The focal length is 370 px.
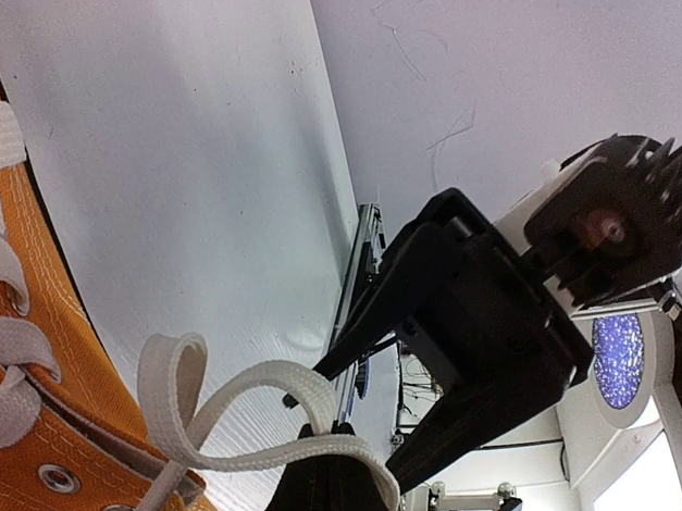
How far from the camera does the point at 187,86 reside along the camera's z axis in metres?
0.19

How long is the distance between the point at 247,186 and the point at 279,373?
0.20 m

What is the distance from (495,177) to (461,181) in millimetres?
62

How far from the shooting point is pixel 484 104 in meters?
0.53

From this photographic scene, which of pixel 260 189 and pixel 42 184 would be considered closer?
pixel 42 184

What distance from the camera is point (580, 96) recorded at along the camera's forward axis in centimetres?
48.2

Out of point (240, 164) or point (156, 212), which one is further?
point (240, 164)

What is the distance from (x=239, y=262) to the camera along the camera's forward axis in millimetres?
244

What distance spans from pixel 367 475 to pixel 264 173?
10.18 inches

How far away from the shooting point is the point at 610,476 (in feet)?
10.11

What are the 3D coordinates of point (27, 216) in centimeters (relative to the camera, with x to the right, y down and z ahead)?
(-7.7, -0.9, 6.8)

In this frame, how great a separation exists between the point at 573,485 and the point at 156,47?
597.7 centimetres

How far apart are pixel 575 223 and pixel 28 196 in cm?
14.8

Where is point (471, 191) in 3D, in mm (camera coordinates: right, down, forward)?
(235, -113, 632)

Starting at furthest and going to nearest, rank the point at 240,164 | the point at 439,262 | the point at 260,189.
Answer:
1. the point at 260,189
2. the point at 240,164
3. the point at 439,262

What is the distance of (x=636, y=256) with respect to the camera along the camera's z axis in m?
0.08

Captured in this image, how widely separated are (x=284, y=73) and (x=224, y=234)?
20.8 cm

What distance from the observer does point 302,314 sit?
35.4cm

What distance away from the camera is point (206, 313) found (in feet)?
0.66

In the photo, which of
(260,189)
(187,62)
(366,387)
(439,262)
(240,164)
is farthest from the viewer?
(366,387)

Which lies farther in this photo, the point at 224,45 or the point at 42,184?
the point at 224,45

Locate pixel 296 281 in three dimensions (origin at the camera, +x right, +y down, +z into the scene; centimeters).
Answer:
(-4.2, 2.4, 34.4)

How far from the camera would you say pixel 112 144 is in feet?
0.45
